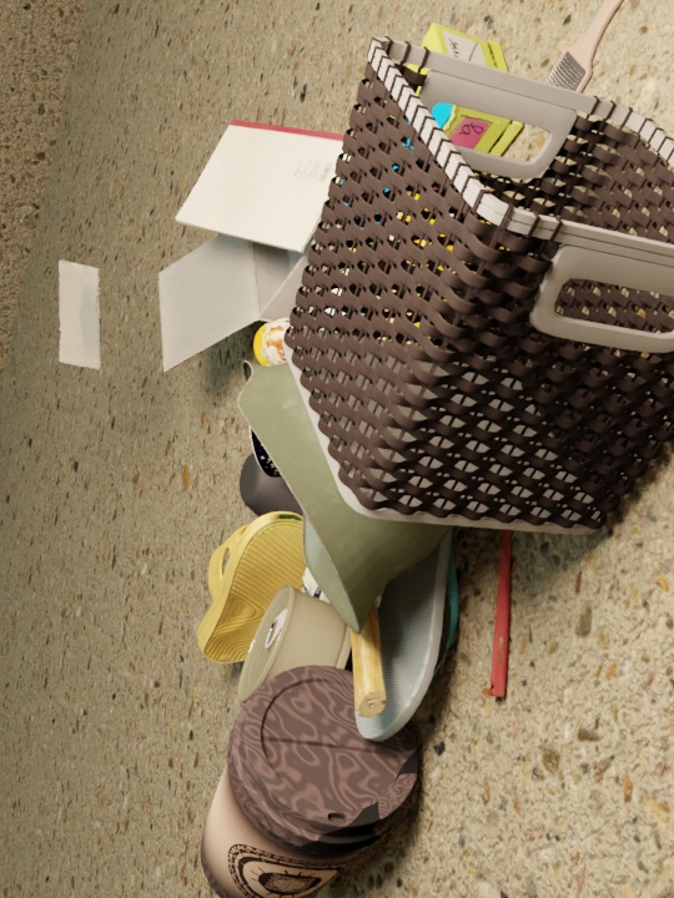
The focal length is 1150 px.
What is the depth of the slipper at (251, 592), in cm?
131.3
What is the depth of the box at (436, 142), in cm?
112.8
